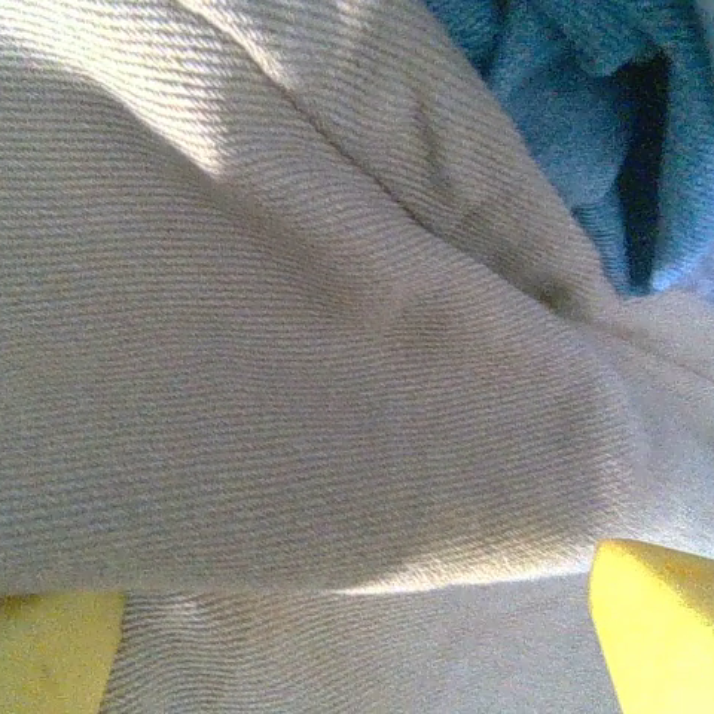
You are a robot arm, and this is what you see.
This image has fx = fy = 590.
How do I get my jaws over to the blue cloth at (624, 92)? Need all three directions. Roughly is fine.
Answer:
Right: 4 centimetres, up: 7 centimetres, forward: 3 centimetres.
